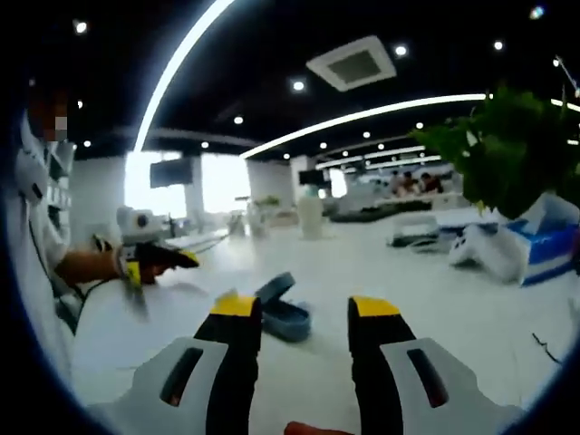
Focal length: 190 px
Which one's further back, the point at column 284, row 91 or the point at column 307, row 107? The point at column 307, row 107.
Which one's further back, the point at column 213, row 158 or the point at column 172, row 136? The point at column 213, row 158.
Which one's further back, the point at column 378, row 287 or the point at column 419, row 153? The point at column 419, row 153.
What's the length of the vector from the point at column 378, row 287 to the point at column 419, row 153? 597 centimeters.
Tell me how far into the scene the point at column 403, row 326 sits, measured from the camera. 7 centimeters.
Next, the distance between the point at column 172, row 136 and the point at column 284, row 91. 274 centimeters.
How far apart, point to point, are the point at column 403, row 326 and the point at column 213, row 158? 573 centimeters.
